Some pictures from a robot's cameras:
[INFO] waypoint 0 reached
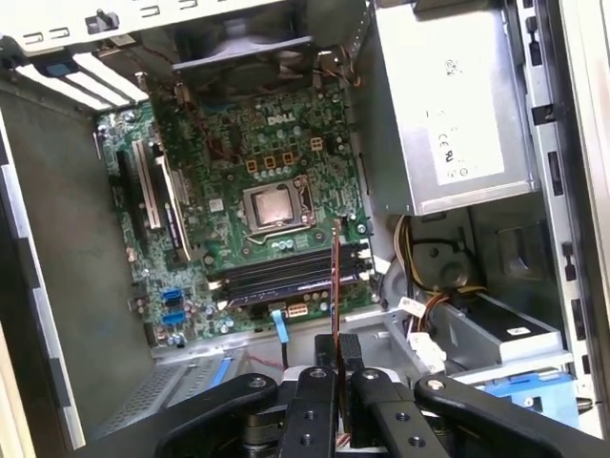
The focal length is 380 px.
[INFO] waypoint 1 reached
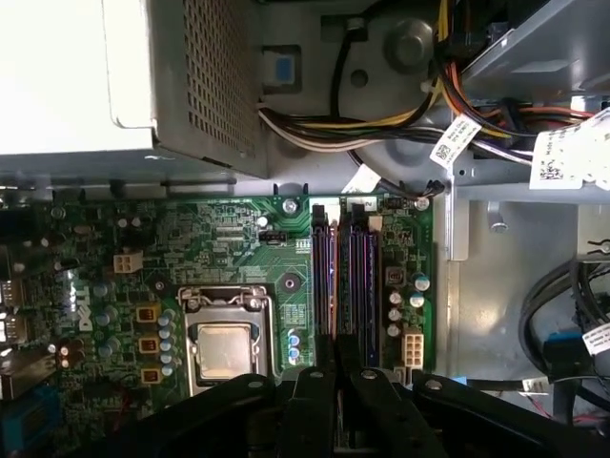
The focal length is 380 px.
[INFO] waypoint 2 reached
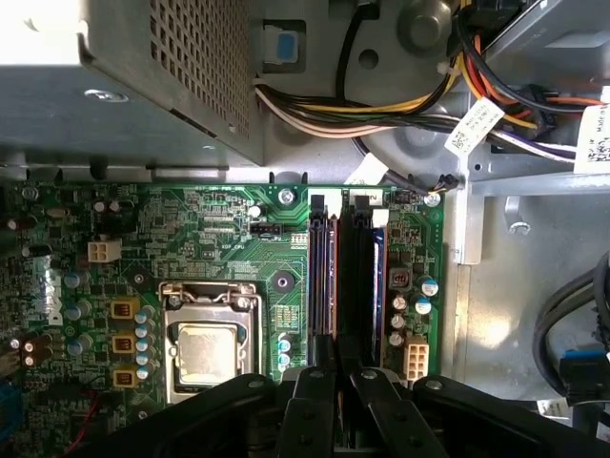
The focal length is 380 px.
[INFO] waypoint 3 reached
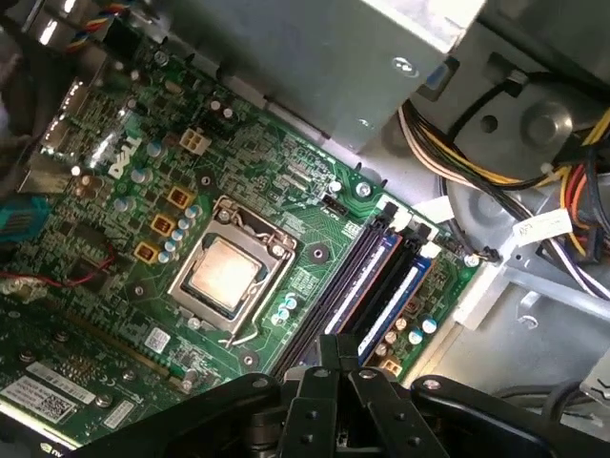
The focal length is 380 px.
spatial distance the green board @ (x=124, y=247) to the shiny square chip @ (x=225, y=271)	6.1 centimeters
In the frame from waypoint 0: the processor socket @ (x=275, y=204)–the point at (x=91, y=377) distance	21.3 centimeters
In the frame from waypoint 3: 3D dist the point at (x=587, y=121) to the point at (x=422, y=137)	10.0 centimeters
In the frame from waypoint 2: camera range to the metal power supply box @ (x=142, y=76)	6.0 centimeters
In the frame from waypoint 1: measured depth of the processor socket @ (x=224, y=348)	21.3 centimeters
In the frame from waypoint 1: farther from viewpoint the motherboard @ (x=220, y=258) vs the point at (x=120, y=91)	The motherboard @ (x=220, y=258)
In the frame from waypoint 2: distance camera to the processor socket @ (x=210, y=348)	19.2 centimeters
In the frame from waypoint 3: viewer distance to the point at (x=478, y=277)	21.8 centimeters
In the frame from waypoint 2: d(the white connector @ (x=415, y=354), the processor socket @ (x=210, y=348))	10.3 centimeters
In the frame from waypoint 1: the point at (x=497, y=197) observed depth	15.8 centimeters
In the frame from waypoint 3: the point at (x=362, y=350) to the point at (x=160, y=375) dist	11.4 centimeters
